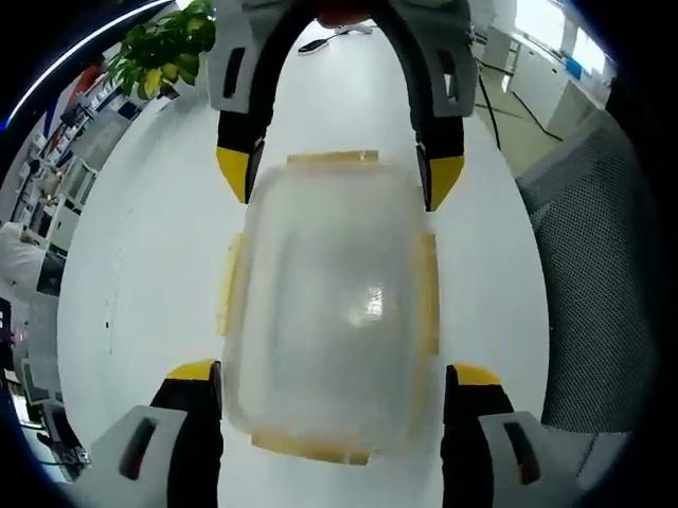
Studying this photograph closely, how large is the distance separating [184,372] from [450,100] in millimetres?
168

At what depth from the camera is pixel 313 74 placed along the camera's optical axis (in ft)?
1.039

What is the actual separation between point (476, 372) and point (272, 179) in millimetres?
244

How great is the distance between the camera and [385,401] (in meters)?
0.146

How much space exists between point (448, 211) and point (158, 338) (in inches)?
13.40

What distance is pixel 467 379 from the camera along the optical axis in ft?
0.245

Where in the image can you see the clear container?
(328, 307)

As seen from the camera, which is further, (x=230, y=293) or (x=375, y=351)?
(x=230, y=293)

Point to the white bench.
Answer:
[138, 276]

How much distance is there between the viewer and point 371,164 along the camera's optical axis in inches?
8.54

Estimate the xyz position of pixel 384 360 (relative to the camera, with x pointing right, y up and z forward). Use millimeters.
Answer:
(37, -75, 157)

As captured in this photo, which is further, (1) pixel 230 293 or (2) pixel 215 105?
(1) pixel 230 293

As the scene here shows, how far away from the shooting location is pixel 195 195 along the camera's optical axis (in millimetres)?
245

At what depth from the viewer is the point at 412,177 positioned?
20.6 cm

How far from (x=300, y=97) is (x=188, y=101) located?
417mm

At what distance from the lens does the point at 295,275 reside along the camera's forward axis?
7.41 inches

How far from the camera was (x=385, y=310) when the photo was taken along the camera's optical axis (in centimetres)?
17.0

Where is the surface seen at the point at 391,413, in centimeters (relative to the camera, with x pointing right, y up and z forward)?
(4.3, -11.7, 14.1)

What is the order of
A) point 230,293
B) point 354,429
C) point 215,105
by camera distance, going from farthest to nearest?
1. point 230,293
2. point 354,429
3. point 215,105
